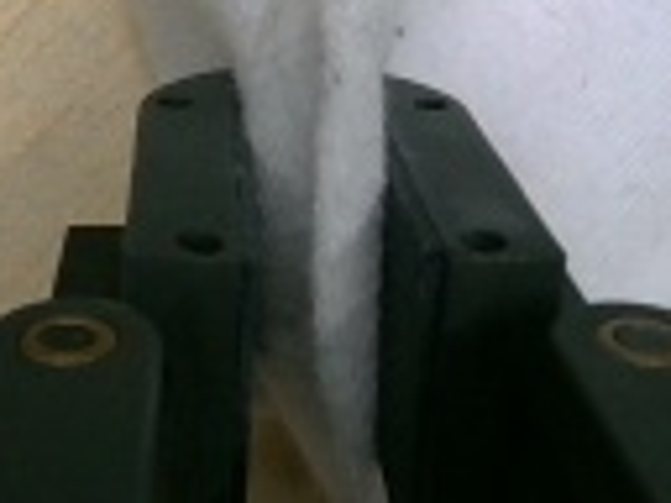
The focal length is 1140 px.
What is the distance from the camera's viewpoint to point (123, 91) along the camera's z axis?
114 mm

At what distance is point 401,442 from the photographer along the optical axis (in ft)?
0.28

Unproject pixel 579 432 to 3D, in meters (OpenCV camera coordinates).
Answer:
(0.014, 0.010, 0.069)

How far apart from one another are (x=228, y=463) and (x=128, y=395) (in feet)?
0.04

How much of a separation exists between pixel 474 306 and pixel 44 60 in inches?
2.27

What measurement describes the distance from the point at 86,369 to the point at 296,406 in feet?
0.10

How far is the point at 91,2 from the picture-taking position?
0.11 meters

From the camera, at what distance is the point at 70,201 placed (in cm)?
11.1

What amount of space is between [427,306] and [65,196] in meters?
0.05

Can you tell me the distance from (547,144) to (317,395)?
39mm

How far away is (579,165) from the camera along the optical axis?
113 millimetres

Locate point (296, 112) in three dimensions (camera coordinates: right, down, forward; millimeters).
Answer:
(-3, -11, 90)

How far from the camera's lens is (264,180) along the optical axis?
3.51 inches

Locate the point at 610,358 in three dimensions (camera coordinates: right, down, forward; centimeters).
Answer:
(1.6, 0.6, 7.1)

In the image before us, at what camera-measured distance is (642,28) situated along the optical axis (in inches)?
4.60

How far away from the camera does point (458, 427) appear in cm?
7.9

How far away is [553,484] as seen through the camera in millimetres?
74

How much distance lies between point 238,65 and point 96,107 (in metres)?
0.02
